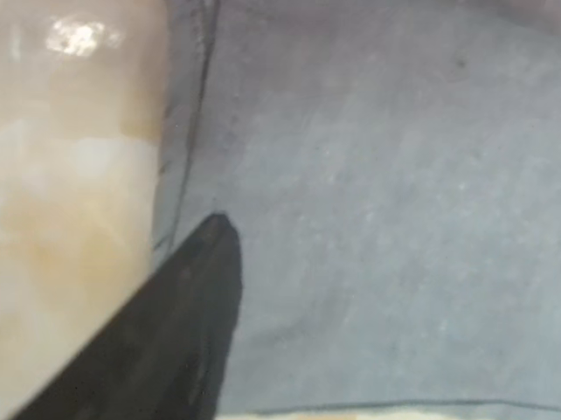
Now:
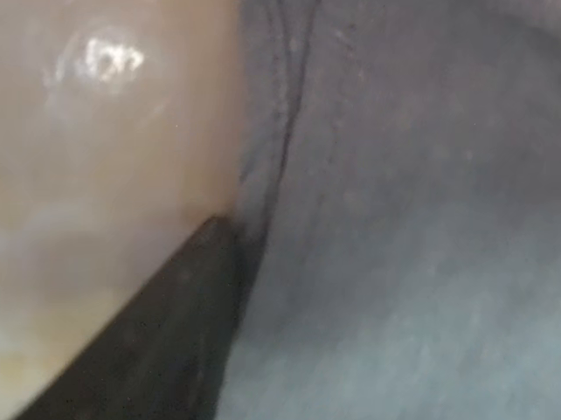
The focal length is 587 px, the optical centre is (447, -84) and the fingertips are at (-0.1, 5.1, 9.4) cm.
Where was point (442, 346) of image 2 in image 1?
[344, 241]
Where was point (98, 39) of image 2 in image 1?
out of view
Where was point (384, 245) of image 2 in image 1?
[289, 158]
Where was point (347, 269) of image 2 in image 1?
[259, 177]
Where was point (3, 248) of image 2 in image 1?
out of view
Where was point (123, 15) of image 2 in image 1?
out of view
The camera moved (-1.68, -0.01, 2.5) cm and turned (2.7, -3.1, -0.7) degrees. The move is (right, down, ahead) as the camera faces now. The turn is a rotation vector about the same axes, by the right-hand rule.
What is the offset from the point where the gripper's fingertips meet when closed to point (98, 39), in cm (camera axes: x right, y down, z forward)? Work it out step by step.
In image 1: out of view, so can't triangulate
Estimated depth ≈ 8.5 cm
Right of the camera = (x − centre x) × depth ÷ focal length = (98 − 447) × 8.5 ÷ 587 = -5.1 cm
Down from the camera = (y − centre y) × depth ÷ focal length = (39 − (-84)) × 8.5 ÷ 587 = 1.8 cm
Offset = (right, down, depth) − fingertips = (-5.1, 1.8, 8.5) − (-0.1, 5.1, 9.4) = (-5.0, -3.3, -0.9) cm
Would closing now pinch that exact spot? no
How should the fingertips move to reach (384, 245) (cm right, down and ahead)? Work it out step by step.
In image 1: (289, 158)
Lens distortion: small
Without the rotation = (289, 158) rotated by (-2.7, 3.1, 0.7) degrees = (317, 186)
Disparity in x = 317 − 384 = -67 px
Pixels from centre = 317 − 447 = -130 px
Depth = (focal length × move right − pixels from centre × move ahead) ÷ disparity = (587 × (-1.68) − (-130) × 2.5) ÷ (-67) = (-986.16 − (-325)) ÷ (-67) = -661.16 ÷ (-67) = 9.9 cm
Right of the camera ≈ -1.1 cm
Down from the camera ≈ 5.2 cm
Offset = (right, down, depth) − fingertips = (-1.1, 5.2, 9.9) − (-0.1, 5.1, 9.4) = (-1.0, 0.1, 0.5) cm
Would closing now pinch that exact spot? yes
